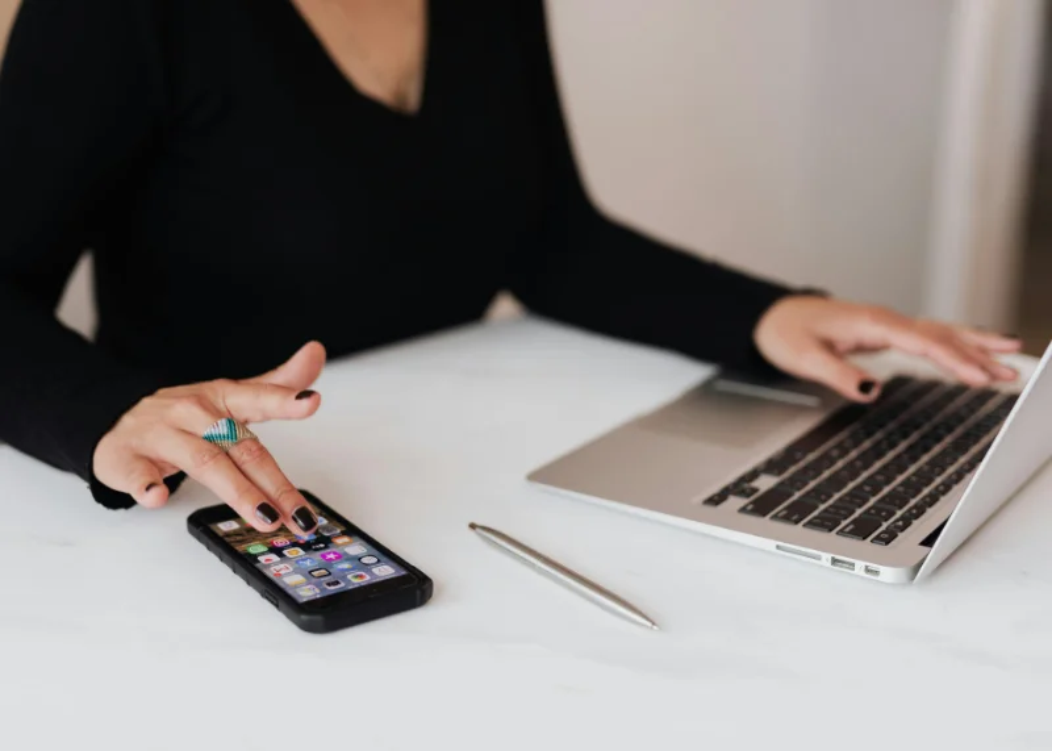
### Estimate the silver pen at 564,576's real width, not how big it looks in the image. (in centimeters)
0.9 centimeters

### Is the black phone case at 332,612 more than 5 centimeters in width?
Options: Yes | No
Yes

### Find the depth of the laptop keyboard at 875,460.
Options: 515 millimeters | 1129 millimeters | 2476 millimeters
1129 millimeters

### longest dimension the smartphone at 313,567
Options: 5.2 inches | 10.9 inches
5.2 inches

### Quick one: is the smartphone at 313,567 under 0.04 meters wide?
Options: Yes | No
No

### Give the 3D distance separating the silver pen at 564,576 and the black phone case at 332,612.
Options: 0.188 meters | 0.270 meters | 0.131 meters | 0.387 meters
0.131 meters

